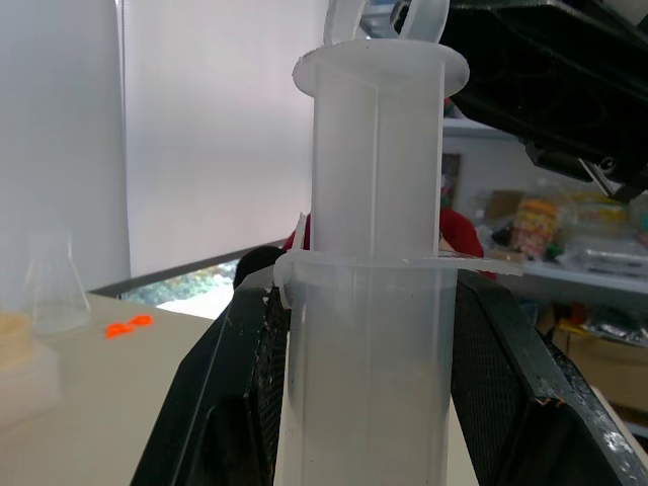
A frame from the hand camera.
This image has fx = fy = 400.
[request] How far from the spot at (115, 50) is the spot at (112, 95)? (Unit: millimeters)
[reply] 91
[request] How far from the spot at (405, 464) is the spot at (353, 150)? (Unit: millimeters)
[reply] 69
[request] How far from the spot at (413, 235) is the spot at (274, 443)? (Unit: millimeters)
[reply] 49
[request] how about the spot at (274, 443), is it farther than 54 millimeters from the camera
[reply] yes
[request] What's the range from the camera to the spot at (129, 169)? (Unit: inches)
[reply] 33.0
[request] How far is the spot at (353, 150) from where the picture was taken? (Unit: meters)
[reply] 0.082
